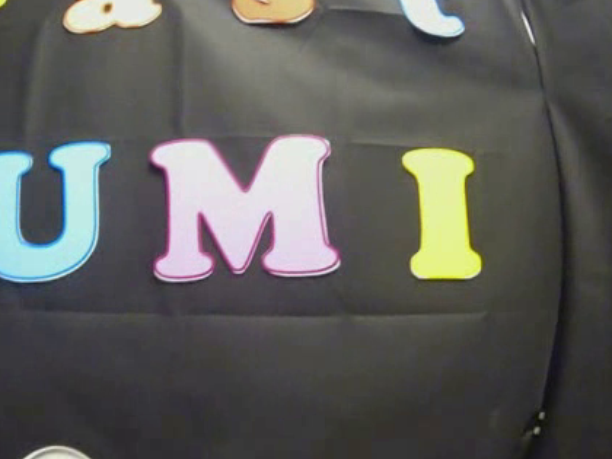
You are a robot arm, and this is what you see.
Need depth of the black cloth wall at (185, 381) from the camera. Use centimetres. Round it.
84

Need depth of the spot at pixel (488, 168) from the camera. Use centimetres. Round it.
103

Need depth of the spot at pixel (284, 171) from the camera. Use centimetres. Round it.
95

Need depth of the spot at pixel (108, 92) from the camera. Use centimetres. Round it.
93

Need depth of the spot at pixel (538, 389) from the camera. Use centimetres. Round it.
97

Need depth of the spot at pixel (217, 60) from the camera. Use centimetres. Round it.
99

